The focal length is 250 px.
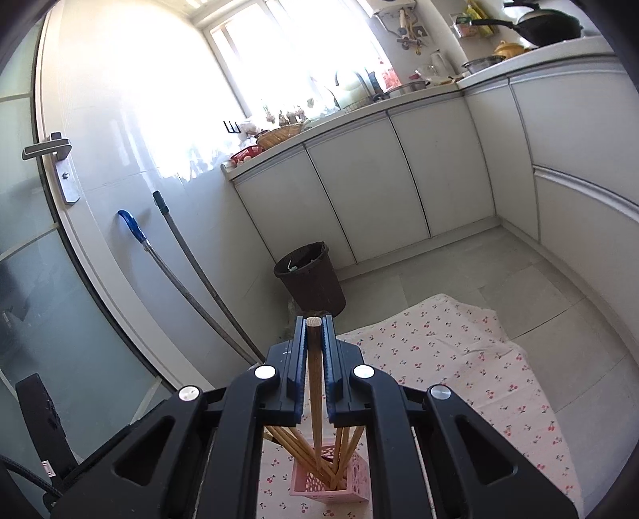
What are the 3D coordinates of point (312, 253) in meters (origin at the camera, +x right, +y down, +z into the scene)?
(-0.016, -0.049, 1.178)

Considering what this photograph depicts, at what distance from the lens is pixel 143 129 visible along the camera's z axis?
2.020 feet

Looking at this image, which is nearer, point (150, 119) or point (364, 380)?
point (364, 380)

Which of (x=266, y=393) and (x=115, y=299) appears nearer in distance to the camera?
(x=266, y=393)

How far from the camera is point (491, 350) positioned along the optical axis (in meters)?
0.335

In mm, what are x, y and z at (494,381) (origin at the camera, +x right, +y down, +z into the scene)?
(291, 191, 287)

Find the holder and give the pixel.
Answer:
[352, 479]

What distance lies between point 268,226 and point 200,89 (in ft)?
3.083

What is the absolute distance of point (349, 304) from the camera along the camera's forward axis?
1129mm

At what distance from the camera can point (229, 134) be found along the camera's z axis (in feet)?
4.088

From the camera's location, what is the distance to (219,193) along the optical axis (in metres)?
1.013

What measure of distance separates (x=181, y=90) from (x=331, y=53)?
1056 mm

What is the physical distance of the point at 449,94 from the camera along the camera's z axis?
0.789m

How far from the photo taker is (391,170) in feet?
3.307

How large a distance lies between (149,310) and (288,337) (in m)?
0.638

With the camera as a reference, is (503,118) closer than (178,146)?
Yes

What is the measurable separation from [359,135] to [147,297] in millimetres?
994

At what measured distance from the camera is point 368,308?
3.437 ft

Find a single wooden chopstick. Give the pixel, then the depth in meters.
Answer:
[314, 367], 0.113 meters
